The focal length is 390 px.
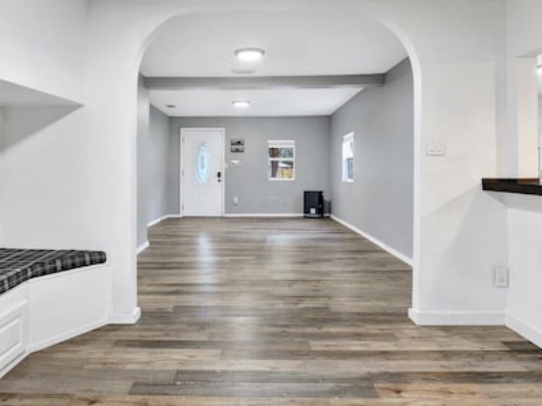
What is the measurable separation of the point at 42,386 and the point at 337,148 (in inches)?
275

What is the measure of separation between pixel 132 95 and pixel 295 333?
1935 mm

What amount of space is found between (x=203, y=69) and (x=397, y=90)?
2.41 metres

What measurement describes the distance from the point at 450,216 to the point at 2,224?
307 centimetres

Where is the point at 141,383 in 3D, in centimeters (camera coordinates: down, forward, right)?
(91, 201, -66)

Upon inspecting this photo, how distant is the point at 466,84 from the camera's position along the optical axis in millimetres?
2710

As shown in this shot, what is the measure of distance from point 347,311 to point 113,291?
172 cm

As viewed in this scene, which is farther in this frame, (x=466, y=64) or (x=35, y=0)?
(x=466, y=64)

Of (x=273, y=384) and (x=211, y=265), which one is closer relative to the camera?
(x=273, y=384)

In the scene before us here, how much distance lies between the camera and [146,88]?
5063 millimetres

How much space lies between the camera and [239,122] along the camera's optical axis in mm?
8688

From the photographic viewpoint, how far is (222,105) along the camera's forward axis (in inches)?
283

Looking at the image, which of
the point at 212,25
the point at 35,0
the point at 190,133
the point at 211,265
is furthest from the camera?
the point at 190,133

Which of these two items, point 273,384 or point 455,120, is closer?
point 273,384

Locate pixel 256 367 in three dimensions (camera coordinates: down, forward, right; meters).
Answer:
(0.89, 2.21, -0.09)

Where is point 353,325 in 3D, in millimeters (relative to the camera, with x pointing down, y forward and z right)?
(837, 2828, 564)

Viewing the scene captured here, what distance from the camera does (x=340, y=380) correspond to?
2.10 meters

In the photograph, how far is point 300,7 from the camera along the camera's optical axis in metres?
2.61

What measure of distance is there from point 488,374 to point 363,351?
2.10 feet

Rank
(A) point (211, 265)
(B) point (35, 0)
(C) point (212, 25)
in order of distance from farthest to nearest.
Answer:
(A) point (211, 265)
(C) point (212, 25)
(B) point (35, 0)

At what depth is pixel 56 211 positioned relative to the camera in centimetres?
255

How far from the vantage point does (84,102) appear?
2516mm

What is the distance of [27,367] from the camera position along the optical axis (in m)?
2.11
